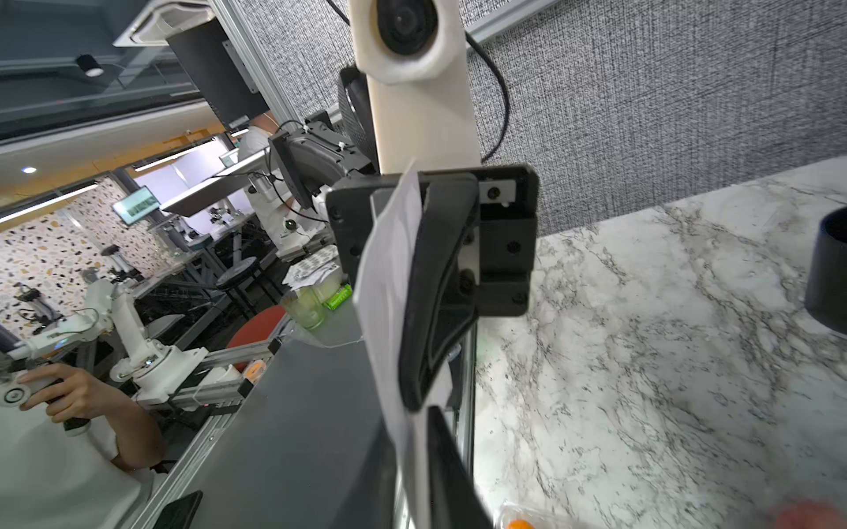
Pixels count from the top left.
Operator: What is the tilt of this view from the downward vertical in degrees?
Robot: 63 deg
